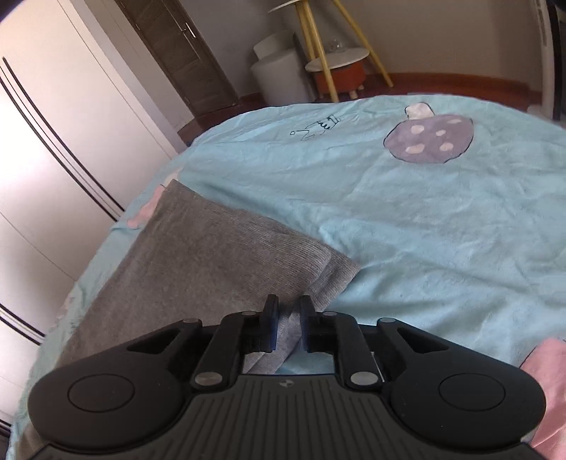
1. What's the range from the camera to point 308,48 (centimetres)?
128.3 cm
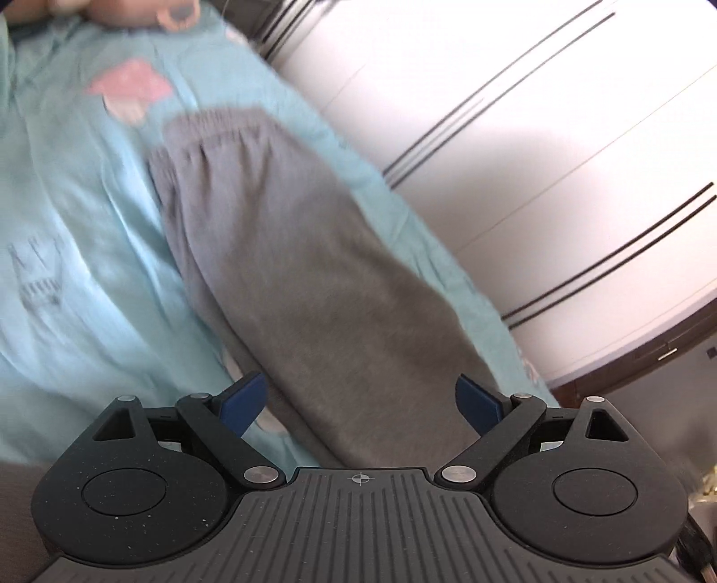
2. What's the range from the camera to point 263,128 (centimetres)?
29.8 cm
